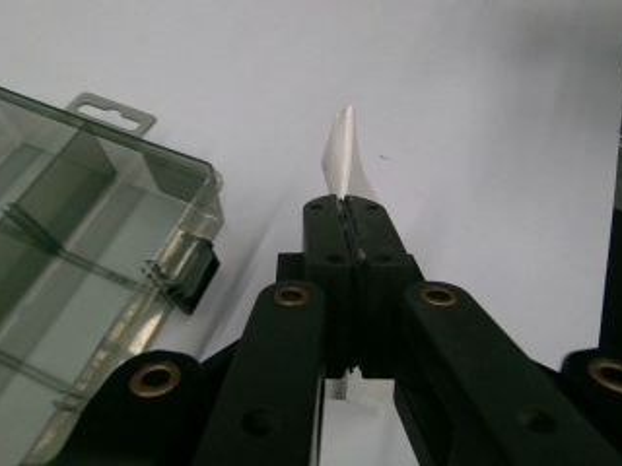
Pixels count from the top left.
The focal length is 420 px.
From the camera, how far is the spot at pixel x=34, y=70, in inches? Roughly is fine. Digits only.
10

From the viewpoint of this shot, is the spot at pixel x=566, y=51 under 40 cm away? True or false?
true

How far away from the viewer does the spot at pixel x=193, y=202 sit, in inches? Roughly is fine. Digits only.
6

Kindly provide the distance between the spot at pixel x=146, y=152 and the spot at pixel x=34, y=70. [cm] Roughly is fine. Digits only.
13

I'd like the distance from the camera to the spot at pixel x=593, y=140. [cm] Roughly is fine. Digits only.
24

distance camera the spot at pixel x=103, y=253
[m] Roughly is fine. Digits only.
0.20

